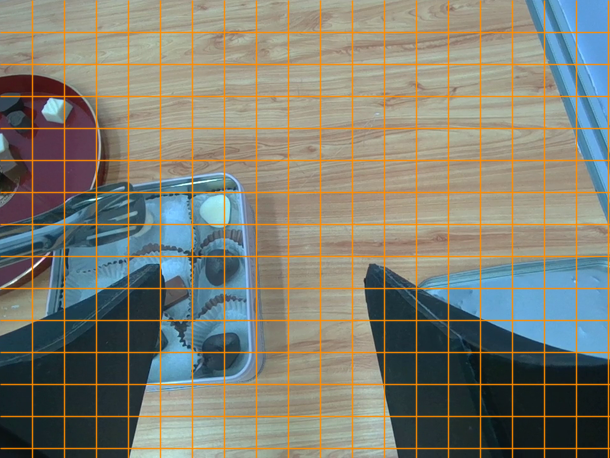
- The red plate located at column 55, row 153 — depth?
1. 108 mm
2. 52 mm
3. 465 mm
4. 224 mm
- 3
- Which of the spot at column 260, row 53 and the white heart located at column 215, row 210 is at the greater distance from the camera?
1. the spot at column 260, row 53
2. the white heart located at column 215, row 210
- 1
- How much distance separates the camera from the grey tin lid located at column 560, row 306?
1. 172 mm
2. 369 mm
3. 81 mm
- 2
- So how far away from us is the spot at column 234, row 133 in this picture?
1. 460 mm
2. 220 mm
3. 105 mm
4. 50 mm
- 1
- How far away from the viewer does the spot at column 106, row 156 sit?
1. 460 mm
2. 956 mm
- 1
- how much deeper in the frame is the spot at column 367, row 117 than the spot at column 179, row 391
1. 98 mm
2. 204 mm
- 1
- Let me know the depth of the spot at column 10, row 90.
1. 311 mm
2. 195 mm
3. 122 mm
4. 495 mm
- 4
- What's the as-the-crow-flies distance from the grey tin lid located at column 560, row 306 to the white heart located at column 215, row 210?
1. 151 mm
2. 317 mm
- 2
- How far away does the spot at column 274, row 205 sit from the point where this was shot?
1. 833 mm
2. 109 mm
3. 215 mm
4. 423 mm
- 4
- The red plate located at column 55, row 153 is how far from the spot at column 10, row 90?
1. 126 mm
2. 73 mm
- 1
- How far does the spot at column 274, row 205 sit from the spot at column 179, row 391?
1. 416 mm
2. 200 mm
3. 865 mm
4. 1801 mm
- 2
